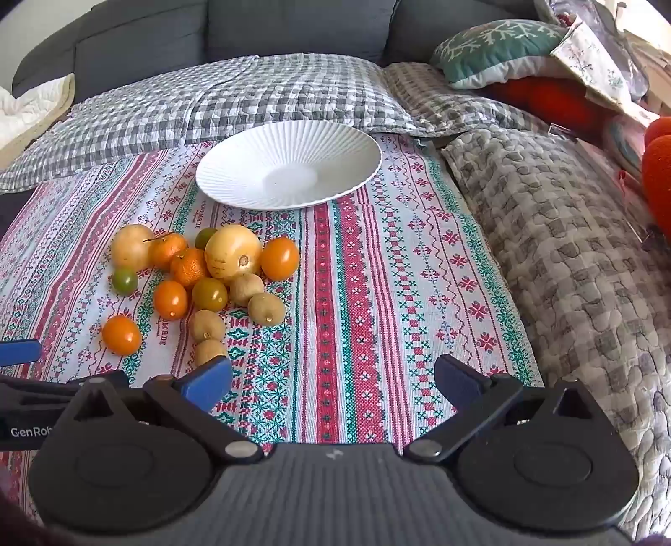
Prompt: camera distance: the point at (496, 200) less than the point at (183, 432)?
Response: no

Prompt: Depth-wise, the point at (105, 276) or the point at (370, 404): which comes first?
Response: the point at (370, 404)

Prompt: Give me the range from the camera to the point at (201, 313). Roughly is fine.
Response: 9 inches

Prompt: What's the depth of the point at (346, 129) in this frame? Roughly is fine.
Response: 15 inches

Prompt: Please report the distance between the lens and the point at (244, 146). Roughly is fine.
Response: 15 inches

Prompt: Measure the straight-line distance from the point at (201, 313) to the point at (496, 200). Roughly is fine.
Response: 13 inches

